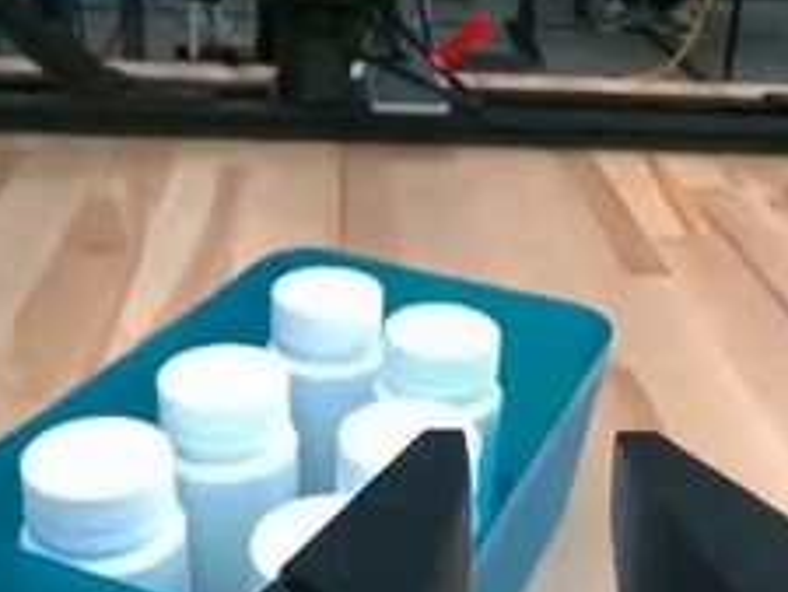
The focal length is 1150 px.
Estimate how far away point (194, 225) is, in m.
0.599
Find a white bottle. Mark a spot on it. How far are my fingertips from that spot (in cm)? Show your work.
Where the fingertips would meet: pixel (567, 498), depth ≈ 10.9 cm
White bottle: pixel (106, 527), depth ≈ 26.2 cm
Forward = object depth - fingertip depth = 26.2 - 10.9 = 15.3 cm
Right of the fingertips ≈ -9.1 cm
Down from the fingertips ≈ 3.3 cm
Total distance = √(forward² + right² + down²) = √(15.3² + (-9.1)² + 3.3²) = 18.1 cm
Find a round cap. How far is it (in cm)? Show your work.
Location: (443, 338)
Opposite edges: (386, 353), (499, 353)
Size in pixels = 499 - 386 = 113 px
Actual size ≈ 2.8 cm
Distance = focal length × actual size / size in pixels = 1150 × 2.8 / 113 = 28.5 cm
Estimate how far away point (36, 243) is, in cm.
56.2
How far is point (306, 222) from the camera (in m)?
0.614
